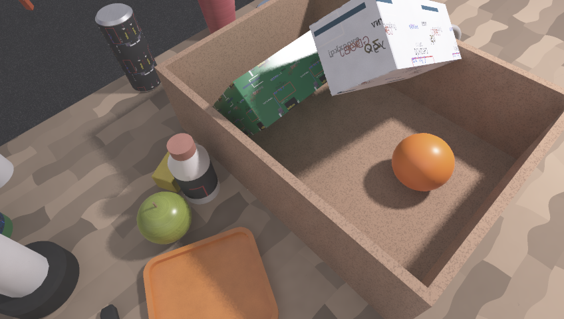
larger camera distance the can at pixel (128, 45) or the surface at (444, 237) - The can at pixel (128, 45).
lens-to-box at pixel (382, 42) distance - 28.5 centimeters.
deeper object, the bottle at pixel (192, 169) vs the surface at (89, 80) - The surface at (89, 80).
